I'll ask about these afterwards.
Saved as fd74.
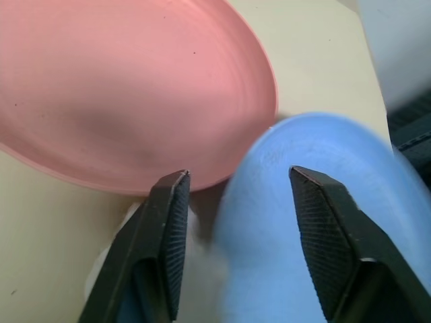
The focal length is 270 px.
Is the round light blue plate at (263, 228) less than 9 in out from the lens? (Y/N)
Y.

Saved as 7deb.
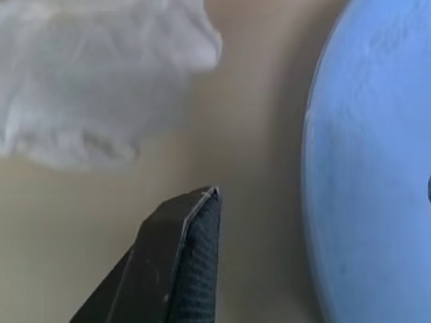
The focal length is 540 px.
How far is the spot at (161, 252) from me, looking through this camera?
2.9 in.

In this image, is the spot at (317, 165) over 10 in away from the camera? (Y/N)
N.

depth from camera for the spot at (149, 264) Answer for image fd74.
2.4 in.

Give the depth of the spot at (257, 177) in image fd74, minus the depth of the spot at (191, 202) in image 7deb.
3.1 in.

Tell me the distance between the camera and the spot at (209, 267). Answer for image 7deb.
3.5 in.

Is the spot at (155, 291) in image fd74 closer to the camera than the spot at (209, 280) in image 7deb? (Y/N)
Y.

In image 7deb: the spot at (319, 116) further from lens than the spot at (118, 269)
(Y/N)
Y.

